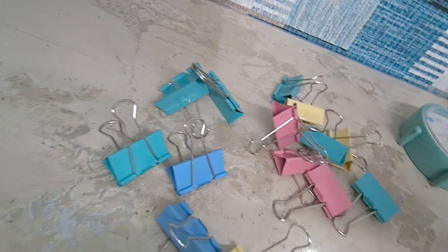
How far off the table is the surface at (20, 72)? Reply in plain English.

Its height is 0.0 cm.

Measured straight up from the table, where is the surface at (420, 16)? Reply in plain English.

Its height is 8.6 cm.

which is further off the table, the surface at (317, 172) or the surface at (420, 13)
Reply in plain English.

The surface at (420, 13) is higher.

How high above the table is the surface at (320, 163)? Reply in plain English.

Its height is 2.0 cm.

